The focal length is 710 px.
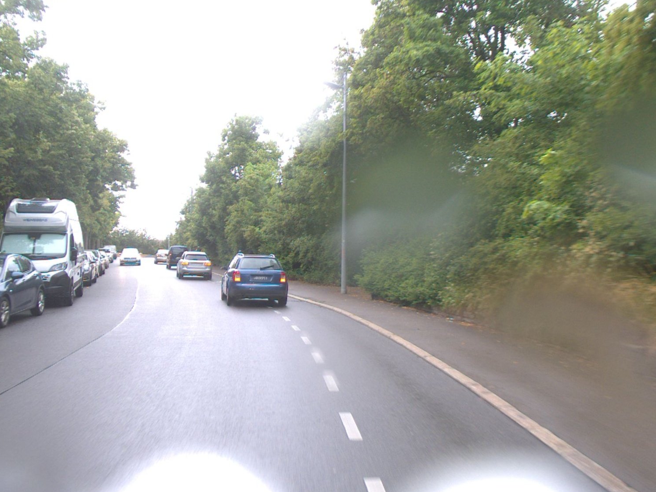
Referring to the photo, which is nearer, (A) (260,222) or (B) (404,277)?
(B) (404,277)

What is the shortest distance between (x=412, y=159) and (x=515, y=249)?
47.7ft

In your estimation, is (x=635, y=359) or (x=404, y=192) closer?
(x=635, y=359)

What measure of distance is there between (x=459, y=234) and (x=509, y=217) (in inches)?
98.4

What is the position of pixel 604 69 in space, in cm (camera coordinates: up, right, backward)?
(286, 469, -1200)

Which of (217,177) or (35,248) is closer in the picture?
(35,248)

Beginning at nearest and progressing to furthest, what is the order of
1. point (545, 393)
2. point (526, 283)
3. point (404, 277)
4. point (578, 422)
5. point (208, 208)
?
point (578, 422) < point (545, 393) < point (526, 283) < point (404, 277) < point (208, 208)

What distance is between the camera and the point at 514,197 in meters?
14.4

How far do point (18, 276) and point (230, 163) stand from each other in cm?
3782

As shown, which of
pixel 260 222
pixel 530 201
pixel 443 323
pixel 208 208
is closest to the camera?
pixel 530 201

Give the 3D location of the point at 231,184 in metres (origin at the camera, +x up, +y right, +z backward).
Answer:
(4.20, -6.92, -50.91)

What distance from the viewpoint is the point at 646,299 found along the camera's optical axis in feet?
26.1

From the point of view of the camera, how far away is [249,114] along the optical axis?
53.6m

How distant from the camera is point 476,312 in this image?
1478cm

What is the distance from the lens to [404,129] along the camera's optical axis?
80.9 feet

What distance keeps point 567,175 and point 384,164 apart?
1507cm

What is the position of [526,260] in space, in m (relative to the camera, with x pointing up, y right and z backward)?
(-0.23, 3.45, -12.31)

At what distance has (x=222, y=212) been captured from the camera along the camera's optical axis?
166 ft

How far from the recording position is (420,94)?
22823 millimetres

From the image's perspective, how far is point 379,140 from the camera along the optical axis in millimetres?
26704

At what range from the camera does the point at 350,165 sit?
88.9 ft

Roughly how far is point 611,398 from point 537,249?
17.4 feet

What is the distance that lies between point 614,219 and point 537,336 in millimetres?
2764
